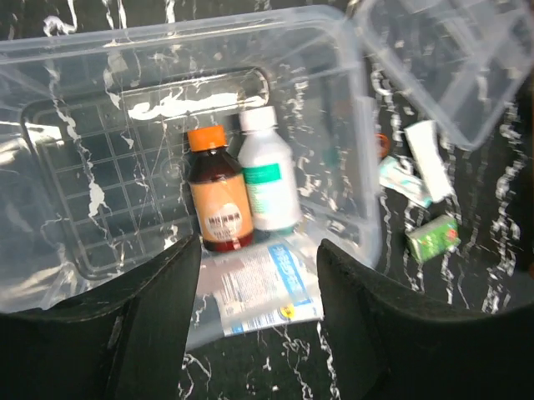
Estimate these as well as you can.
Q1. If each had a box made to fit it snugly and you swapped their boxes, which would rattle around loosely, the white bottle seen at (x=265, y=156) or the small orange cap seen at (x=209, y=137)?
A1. the small orange cap

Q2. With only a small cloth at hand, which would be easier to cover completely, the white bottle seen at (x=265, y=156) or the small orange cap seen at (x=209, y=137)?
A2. the small orange cap

